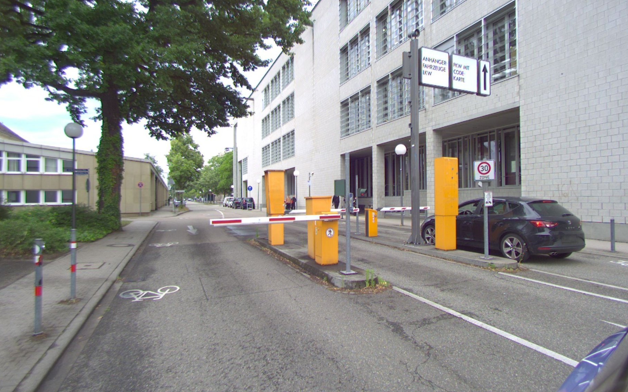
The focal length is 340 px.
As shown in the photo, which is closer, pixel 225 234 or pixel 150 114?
pixel 225 234

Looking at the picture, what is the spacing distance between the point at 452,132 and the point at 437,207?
12.1m

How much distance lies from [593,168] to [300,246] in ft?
31.9

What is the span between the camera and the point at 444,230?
8.51 meters

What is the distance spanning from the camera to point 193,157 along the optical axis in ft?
155

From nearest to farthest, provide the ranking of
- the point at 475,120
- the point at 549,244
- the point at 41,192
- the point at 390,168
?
the point at 549,244 → the point at 475,120 → the point at 390,168 → the point at 41,192

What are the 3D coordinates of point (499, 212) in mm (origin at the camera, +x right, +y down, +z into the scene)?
(4385, 389, 8124)

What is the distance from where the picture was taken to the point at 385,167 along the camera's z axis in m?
27.4

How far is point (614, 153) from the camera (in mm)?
10433

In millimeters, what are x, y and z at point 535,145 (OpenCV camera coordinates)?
(8238, -1804, 12688)

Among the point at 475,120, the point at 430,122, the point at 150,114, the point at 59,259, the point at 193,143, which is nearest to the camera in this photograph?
the point at 59,259

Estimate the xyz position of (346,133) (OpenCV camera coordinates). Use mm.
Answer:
(2602, -4865, 27806)

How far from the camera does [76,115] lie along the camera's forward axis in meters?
17.8

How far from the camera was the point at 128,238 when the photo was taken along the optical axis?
42.3 feet

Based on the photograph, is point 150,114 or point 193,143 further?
point 193,143

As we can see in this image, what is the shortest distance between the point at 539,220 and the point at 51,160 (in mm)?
35296

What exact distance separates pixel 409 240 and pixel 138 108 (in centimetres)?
1682

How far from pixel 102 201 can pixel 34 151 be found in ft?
66.7

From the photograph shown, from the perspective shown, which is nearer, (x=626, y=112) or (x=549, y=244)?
(x=549, y=244)

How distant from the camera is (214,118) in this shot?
65.9ft

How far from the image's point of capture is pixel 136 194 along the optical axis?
103ft

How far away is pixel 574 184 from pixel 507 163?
596 cm

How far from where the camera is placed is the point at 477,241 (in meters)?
8.68
